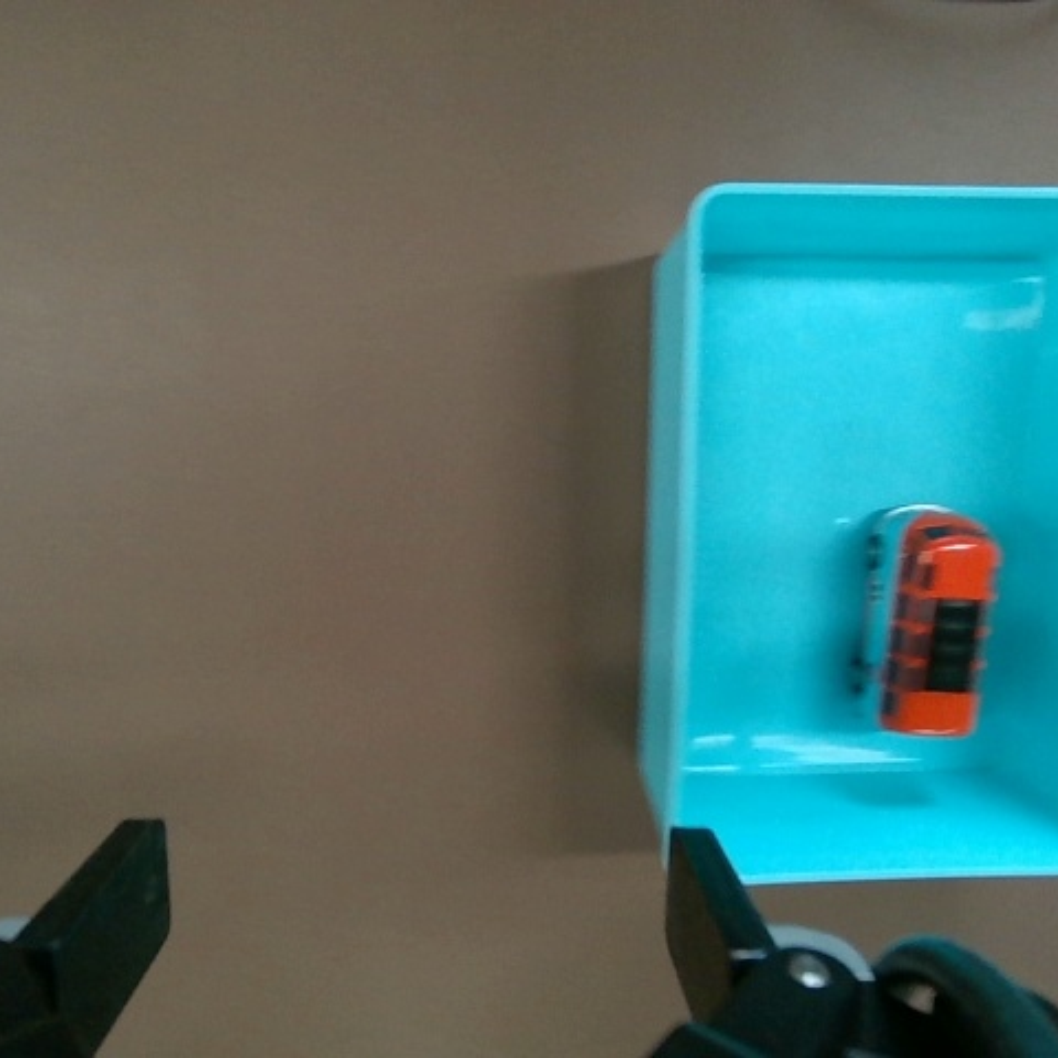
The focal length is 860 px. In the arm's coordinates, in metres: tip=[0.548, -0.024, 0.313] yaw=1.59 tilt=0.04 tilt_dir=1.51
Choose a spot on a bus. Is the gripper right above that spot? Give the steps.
Bus: at (935, 622)
Where the gripper would land: (435, 575)
Gap right in the picture ~ 0.246 m
Gap up in the picture ~ -0.019 m
Picture right, in the arm's axes = (cos(yaw), sin(yaw)) = (cos(1.59), sin(1.59)) = (-0.019, 1.000)
Picture up, in the arm's axes = (-sin(yaw), cos(yaw)) = (-1.000, -0.019)
Move = gap right * picture right + gap up * picture up = 0.246 * (-0.019, 1.000) + (-0.019) * (-1.000, -0.019) = (0.014, 0.246) m
Goal = tip + move = (0.548, -0.024) + (0.014, 0.246) = (0.562, 0.222) m
Length of the move = sqrt(0.014**2 + 0.246**2) = 0.246 m
Lined up (within 0.02 m)? 0.246 >= 0.02, so no
